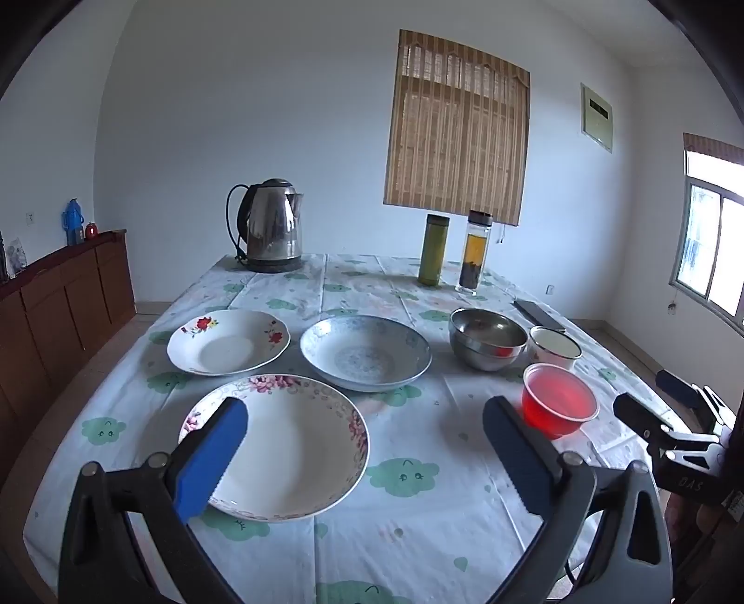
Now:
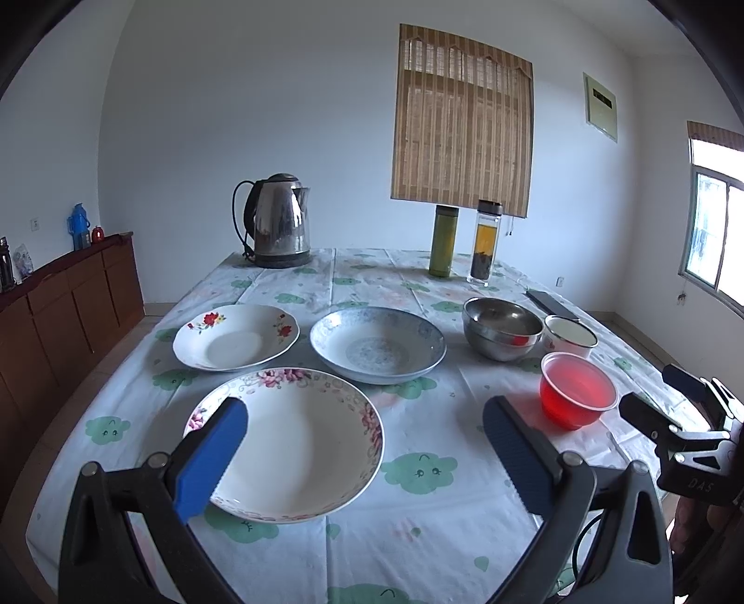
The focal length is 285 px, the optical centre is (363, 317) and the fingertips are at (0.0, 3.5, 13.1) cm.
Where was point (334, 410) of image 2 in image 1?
[323, 417]
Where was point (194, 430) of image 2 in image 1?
[191, 431]
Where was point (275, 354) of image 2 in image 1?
[267, 360]
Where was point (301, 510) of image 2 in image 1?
[291, 511]
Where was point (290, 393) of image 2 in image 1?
[281, 399]
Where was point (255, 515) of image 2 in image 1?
[248, 515]
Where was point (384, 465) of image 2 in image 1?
[369, 469]
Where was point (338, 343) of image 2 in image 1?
[327, 350]
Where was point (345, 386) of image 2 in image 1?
[333, 393]
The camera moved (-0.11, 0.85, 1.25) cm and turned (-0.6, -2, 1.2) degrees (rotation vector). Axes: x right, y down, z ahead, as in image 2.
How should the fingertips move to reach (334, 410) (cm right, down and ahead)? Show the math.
Match in image 1: (323, 417)
Lens distortion: small
With the camera's turn undone = (323, 417) rotated by (0.6, 2, -1.2) degrees = (335, 414)
Shift in y = 414 - 410 = 4 px, too small to triangulate
Depth by eye ≈ 26.7 cm
Right of the camera ≈ -2.8 cm
Down from the camera ≈ 9.1 cm
From the fingertips = (right, down, depth) - fingertips = (-2.8, 9.1, 26.7) - (0.0, 3.5, 13.1) = (-2.8, 5.6, 13.6) cm
Between the fingers? no
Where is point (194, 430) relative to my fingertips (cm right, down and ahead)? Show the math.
Match in image 1: (191, 431)
Lens distortion: too large to triangulate
Depth by eye ≈ 20.5 cm
Right of the camera ≈ -14.9 cm
Down from the camera ≈ 9.9 cm
From the fingertips = (right, down, depth) - fingertips = (-14.9, 9.9, 20.5) - (0.0, 3.5, 13.1) = (-14.9, 6.4, 7.4) cm
Between the fingers? no
